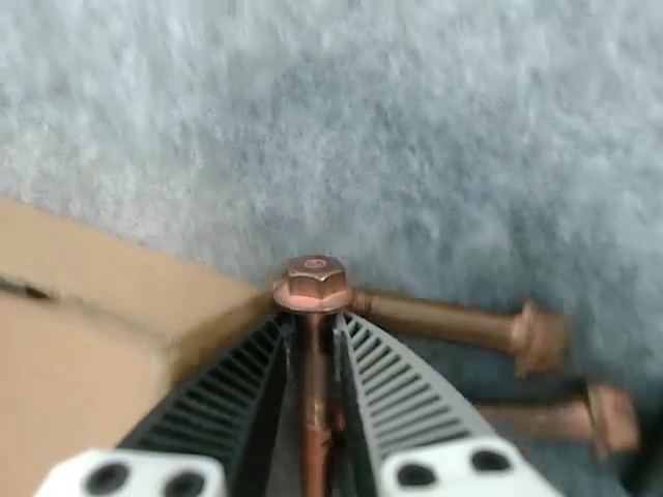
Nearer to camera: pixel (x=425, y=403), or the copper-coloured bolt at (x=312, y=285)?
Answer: Pixel (x=425, y=403).
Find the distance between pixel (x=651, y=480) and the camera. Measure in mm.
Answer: 106 millimeters.
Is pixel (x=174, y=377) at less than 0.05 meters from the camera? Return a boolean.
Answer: False
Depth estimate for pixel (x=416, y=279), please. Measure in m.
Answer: 0.126 meters.
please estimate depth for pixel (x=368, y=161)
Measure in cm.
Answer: 12.5 centimeters.
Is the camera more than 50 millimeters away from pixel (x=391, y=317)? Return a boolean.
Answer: True
